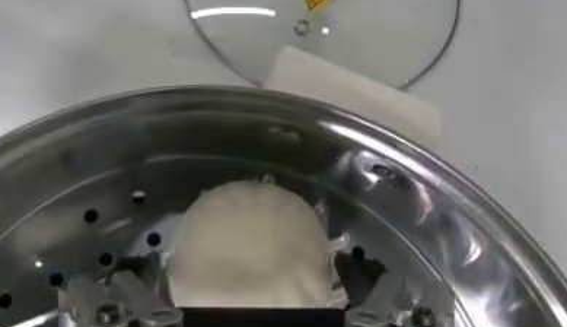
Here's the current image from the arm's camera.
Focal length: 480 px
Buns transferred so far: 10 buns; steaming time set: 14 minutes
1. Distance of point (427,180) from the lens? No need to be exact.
8 inches or so.
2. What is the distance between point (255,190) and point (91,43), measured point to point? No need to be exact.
approx 11 inches
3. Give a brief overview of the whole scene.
A gripper reaches into a large shiny metal steamer, with a rounded, bun-like item between its jaws. Behind the steamer, a clear round lid and a flat whitish object lie on a pale surface.
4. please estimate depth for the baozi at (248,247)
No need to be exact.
Looks like 9 inches.
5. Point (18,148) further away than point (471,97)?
No.
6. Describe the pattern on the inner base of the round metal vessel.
It is dotted with small round holes that look dark.
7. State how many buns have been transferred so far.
10 buns
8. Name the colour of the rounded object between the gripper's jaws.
It is a pale cream or off-white colour.
